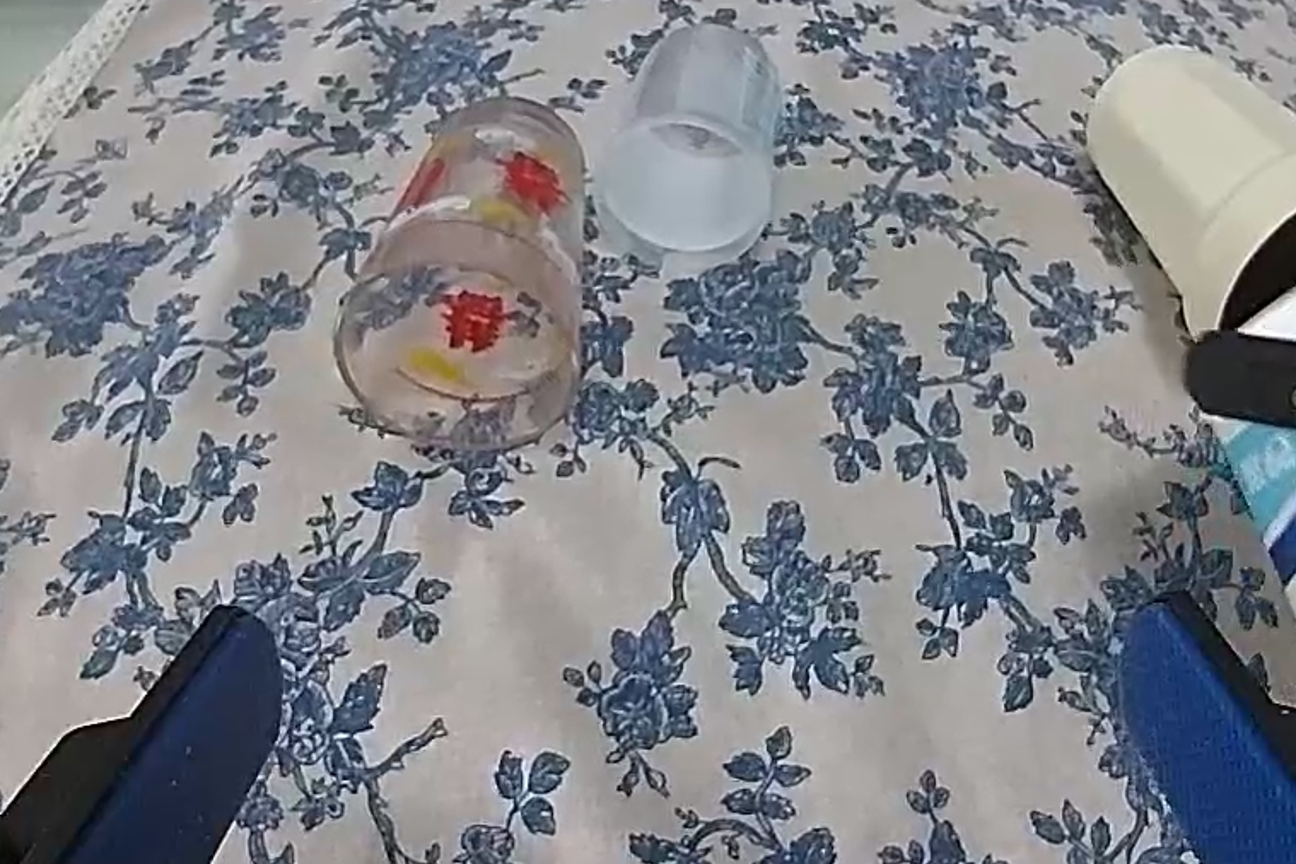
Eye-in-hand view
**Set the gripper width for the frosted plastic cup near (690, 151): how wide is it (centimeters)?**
about 5.2 centimeters

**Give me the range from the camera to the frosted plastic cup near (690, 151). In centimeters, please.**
about 34.5 centimeters

